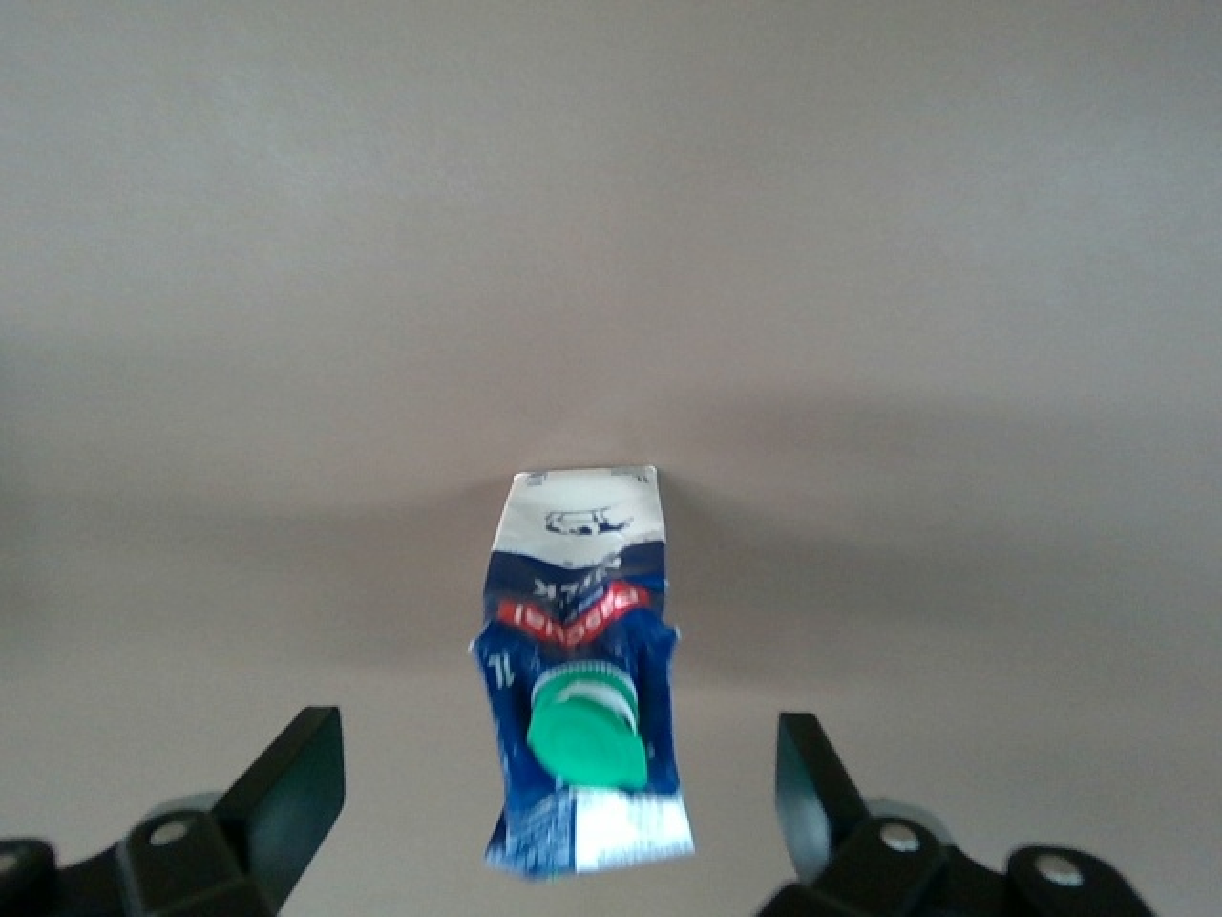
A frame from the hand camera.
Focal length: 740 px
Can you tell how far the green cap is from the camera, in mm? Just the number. 212
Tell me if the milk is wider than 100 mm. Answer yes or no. No
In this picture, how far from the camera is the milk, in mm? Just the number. 233
